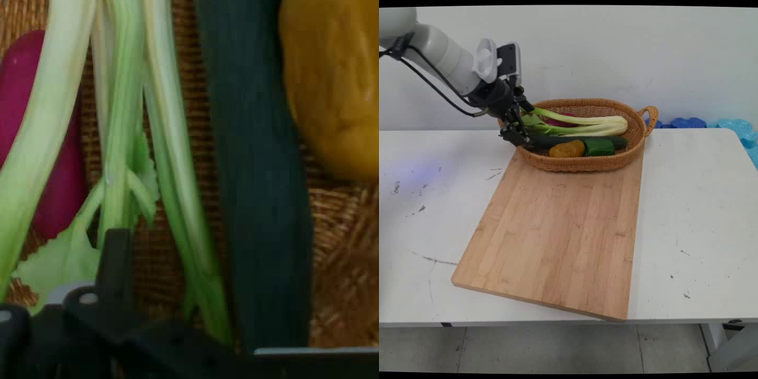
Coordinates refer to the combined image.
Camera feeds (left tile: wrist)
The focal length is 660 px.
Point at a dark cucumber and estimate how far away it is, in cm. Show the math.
Location: (248, 160)
Opposite edges: (212, 131), (291, 121)
Apparent size = √((291 - 212)² + (131 - 121)²) = 80 px
Real size ≈ 3.3 cm
Depth = focal length · real size / apparent size = 660 · 3.3 / 80 = 27.2 cm
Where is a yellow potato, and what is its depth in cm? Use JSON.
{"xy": [364, 56], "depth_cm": 24.2}
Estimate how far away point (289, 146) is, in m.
0.27
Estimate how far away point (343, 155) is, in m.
0.25
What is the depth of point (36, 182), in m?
0.28
